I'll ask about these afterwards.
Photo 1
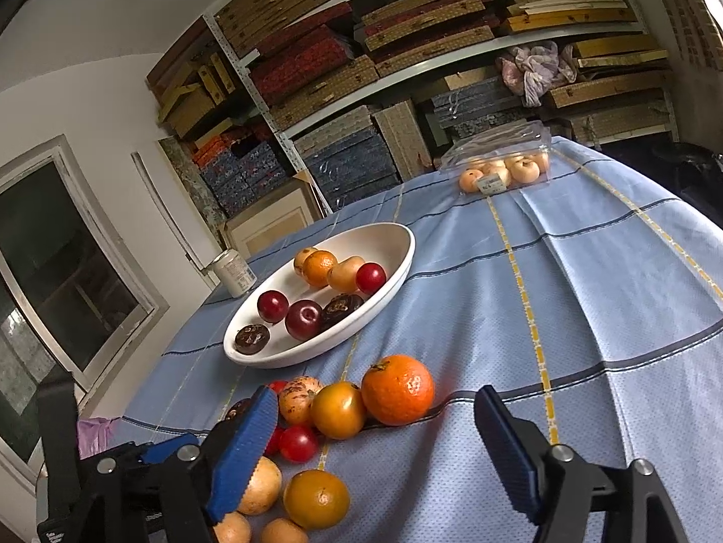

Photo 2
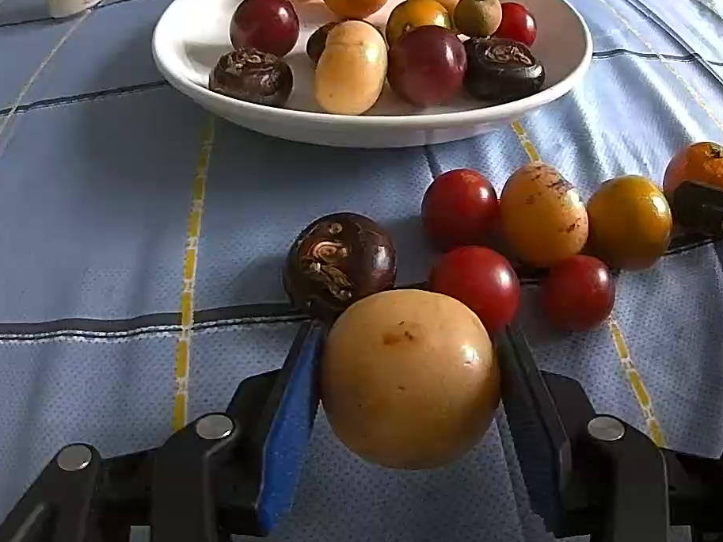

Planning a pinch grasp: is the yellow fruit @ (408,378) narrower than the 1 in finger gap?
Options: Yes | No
No

